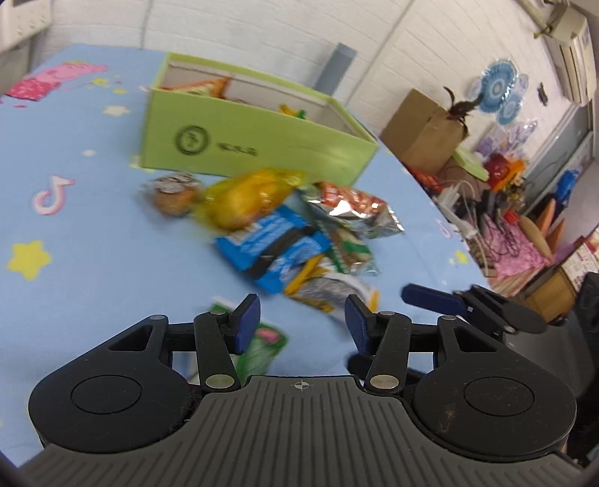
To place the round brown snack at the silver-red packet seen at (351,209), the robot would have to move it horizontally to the right in the image.
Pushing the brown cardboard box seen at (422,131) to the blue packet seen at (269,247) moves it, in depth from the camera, closer
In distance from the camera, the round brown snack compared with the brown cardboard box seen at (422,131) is closer.
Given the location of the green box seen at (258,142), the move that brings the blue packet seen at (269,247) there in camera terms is 2.1 cm left, 11.2 cm up and 5.4 cm forward.
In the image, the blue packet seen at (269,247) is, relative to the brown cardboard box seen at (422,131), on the left.
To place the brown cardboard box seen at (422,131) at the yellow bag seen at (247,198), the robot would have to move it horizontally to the left in the image.
